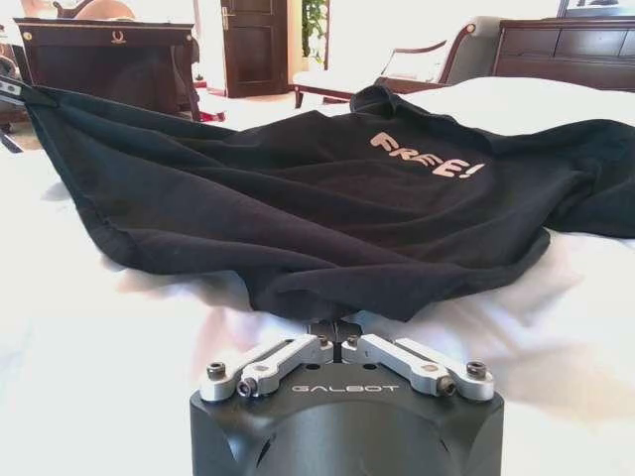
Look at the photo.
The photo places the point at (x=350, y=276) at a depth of 24 cm.
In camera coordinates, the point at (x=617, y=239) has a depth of 37 cm.
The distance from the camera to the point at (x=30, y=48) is 245 cm.
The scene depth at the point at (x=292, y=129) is 49 cm.
